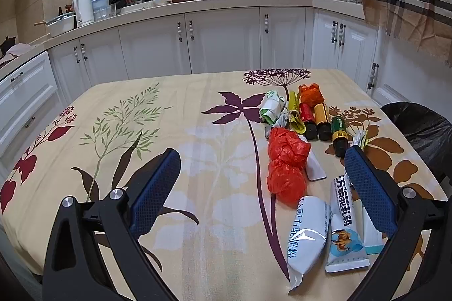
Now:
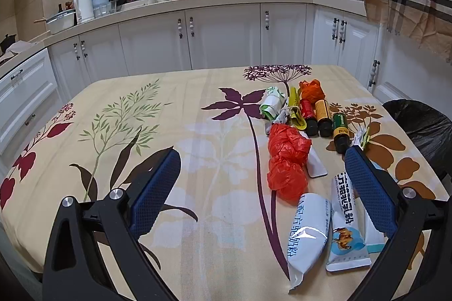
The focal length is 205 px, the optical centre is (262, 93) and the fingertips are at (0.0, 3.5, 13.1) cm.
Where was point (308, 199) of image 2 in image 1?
[307, 202]
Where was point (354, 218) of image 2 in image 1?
[353, 220]
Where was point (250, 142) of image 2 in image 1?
[250, 146]
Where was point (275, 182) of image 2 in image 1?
[275, 185]
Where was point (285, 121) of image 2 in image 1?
[284, 125]
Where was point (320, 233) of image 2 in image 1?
[318, 235]
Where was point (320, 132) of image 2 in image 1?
[319, 136]
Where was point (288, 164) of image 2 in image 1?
[287, 168]
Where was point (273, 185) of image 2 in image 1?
[273, 188]
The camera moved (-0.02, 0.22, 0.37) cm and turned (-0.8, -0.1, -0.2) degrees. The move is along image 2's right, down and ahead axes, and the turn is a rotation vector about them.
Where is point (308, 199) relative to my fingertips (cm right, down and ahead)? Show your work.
Same point in image 1: (307, 202)
Lens distortion: too large to triangulate
Estimated depth ≈ 18.2 cm
Right of the camera ≈ 4.6 cm
Down from the camera ≈ 10.6 cm
From the fingertips = (right, down, depth) - fingertips = (4.6, 10.6, 18.2) - (0.0, 3.5, 13.1) = (4.6, 7.1, 5.1) cm
Would the fingertips close on that exact spot? no
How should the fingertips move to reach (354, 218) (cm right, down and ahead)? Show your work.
Same point in image 1: (353, 220)
Lens distortion: too large to triangulate
Estimated depth ≈ 14.7 cm
Right of the camera ≈ 8.4 cm
Down from the camera ≈ 11.4 cm
From the fingertips = (right, down, depth) - fingertips = (8.4, 11.4, 14.7) - (0.0, 3.5, 13.1) = (8.4, 7.9, 1.6) cm
Would the fingertips close on that exact spot? no
